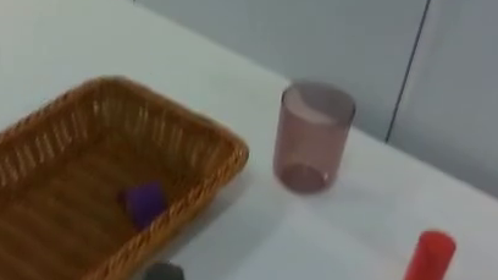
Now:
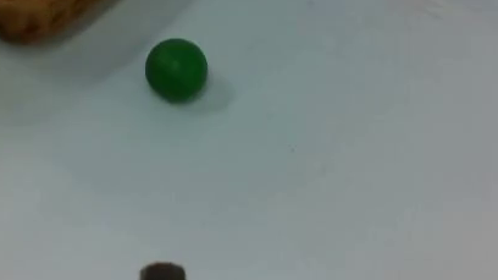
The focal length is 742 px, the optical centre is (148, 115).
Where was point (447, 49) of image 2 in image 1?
out of view
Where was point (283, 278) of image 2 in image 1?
out of view
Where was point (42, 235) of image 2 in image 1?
out of view
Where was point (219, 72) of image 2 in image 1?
out of view
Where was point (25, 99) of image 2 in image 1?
out of view
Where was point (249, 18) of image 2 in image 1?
out of view
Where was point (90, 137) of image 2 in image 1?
out of view
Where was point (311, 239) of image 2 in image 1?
out of view
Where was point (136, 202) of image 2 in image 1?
out of view
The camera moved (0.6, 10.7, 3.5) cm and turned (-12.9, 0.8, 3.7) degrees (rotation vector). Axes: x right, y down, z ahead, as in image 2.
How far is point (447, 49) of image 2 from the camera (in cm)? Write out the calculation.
In image 1: out of view, so can't triangulate
Estimated depth ≈ 57.5 cm
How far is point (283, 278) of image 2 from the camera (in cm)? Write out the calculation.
In image 1: out of view, so can't triangulate
Estimated depth ≈ 44.4 cm
